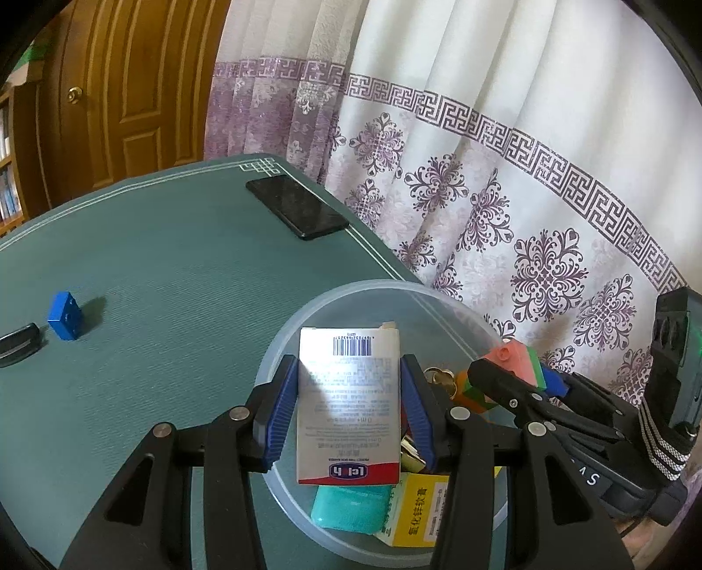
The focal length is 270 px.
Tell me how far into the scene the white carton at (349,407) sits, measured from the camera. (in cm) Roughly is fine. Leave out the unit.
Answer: 11
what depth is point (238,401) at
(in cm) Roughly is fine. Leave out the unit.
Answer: 17
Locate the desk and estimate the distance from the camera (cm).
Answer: (175,285), 22 cm
